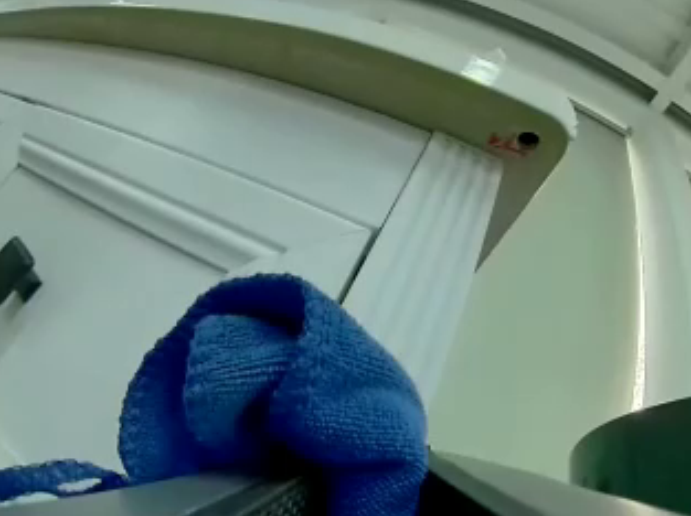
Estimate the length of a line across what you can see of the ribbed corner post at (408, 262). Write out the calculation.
Actual span ~ 5.3 cm
Edge pixels: (369, 249), (471, 283)
Span in pixels = sqrt((471 - 369)**2 + (283 - 249)**2) = 108 px
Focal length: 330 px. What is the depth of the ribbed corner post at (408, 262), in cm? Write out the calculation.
Depth = focal length * actual span / span in pixels = 330 * 5.3 / 108 = 16.2 cm
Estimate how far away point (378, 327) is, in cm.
14.1
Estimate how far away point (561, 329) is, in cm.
98.6
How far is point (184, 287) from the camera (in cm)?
14.0
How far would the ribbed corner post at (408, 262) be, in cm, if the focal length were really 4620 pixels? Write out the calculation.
Depth = focal length * actual span / span in pixels = 4620 * 5.3 / 108 = 226.7 cm
